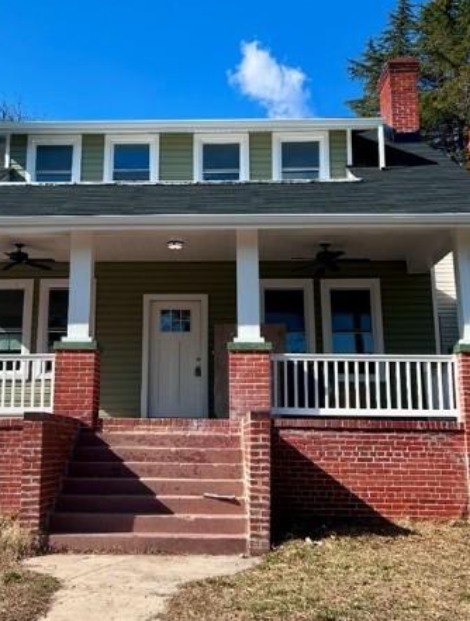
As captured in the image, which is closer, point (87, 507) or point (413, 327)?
point (87, 507)

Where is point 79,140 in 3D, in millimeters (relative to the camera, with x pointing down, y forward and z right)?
(-2866, 12871, -2615)

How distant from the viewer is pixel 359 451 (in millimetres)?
9583

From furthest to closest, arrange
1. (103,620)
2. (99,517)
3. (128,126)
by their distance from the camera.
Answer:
(128,126), (99,517), (103,620)

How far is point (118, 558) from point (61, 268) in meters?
6.25

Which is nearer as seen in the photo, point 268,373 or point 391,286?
point 268,373

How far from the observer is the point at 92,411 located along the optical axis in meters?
9.71

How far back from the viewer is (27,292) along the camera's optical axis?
1294 cm

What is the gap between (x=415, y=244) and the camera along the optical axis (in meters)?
11.8

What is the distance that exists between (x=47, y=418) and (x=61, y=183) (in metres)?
5.55

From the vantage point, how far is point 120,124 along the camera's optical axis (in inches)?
503

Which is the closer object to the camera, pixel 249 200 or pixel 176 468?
pixel 176 468

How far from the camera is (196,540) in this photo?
8.01 meters

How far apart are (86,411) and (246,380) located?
2.01 metres

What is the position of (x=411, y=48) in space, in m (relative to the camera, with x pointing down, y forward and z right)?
(-10.86, 32.42, 7.31)

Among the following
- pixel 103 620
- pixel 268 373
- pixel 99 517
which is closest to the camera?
pixel 103 620

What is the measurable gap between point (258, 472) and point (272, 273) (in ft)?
17.1

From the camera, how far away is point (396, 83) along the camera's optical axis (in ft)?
48.5

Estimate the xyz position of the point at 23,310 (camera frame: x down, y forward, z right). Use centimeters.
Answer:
(0, 1292, -354)

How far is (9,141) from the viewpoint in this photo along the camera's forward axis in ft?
42.3

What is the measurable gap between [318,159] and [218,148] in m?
1.67

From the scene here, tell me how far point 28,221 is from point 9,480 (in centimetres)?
324

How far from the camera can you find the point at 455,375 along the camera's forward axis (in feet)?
33.0
